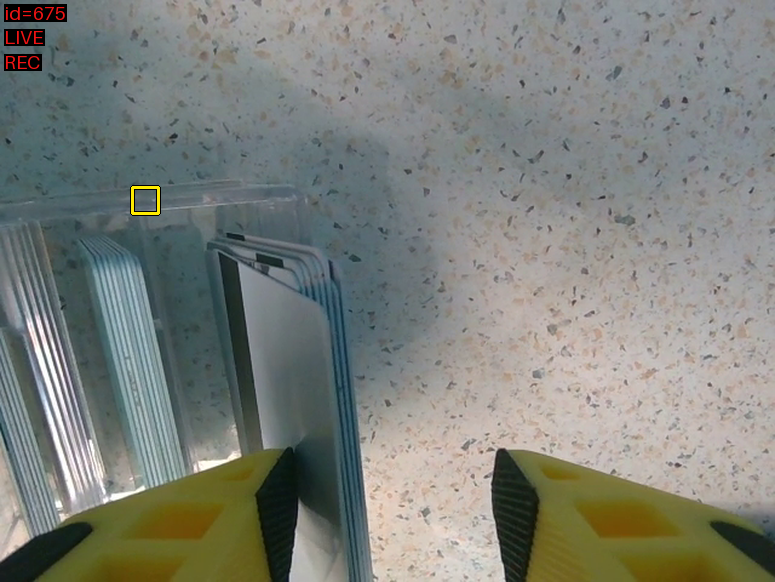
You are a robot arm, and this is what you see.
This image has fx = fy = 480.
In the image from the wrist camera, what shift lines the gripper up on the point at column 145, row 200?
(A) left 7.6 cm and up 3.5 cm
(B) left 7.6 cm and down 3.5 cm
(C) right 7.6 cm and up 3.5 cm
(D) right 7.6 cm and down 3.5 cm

A

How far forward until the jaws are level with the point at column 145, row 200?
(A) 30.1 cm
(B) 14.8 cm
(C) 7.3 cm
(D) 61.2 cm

C

